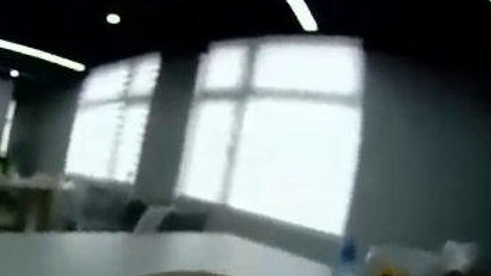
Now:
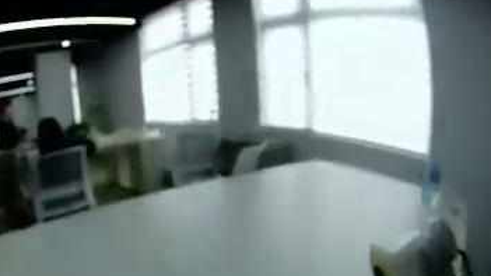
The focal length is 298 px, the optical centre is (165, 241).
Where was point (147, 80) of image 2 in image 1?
[77, 130]
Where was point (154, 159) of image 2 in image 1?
[63, 208]
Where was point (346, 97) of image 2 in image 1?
[266, 175]
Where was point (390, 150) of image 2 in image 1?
[304, 231]
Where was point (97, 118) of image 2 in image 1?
[19, 159]
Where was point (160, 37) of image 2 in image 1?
[101, 90]
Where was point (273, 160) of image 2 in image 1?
[181, 225]
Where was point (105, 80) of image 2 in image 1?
[38, 123]
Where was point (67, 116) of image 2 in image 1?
out of view
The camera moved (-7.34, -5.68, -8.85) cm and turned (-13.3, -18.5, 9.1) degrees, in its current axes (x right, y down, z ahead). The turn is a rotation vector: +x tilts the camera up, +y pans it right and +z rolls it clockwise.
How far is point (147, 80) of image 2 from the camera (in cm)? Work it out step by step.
Match in image 1: (77, 130)
Lens distortion: too large to triangulate
Depth ≈ 406.7 cm
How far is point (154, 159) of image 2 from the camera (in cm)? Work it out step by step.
Match in image 1: (63, 208)
Lens distortion: too large to triangulate
Depth ≈ 321.3 cm
